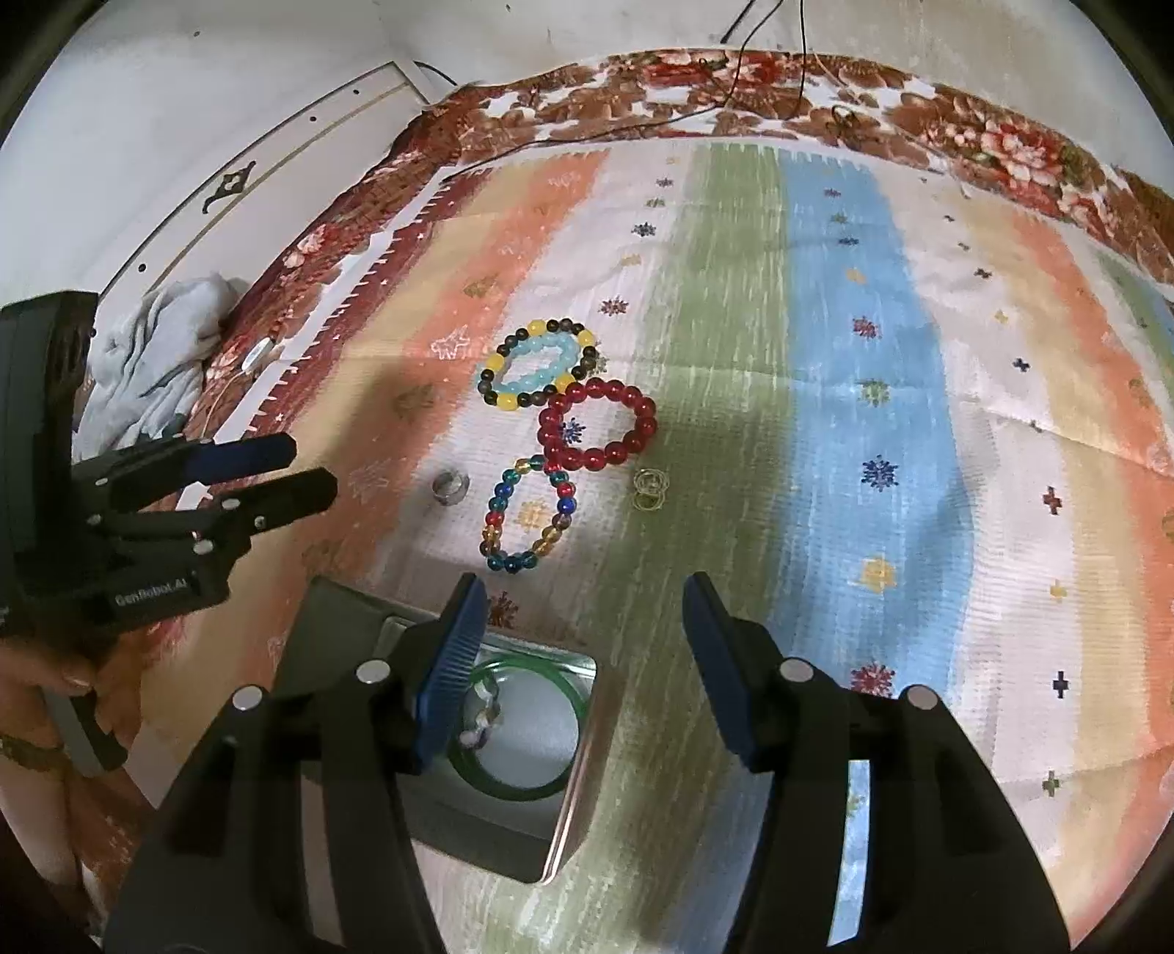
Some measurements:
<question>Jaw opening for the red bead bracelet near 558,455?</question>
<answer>Approx. 75 mm</answer>
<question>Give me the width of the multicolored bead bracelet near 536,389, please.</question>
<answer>Approx. 90 mm</answer>
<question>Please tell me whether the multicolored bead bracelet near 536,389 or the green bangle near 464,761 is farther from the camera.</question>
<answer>The multicolored bead bracelet</answer>
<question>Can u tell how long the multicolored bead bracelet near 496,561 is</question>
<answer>Approx. 71 mm</answer>
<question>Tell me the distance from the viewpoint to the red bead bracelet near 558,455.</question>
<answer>Approx. 271 mm</answer>
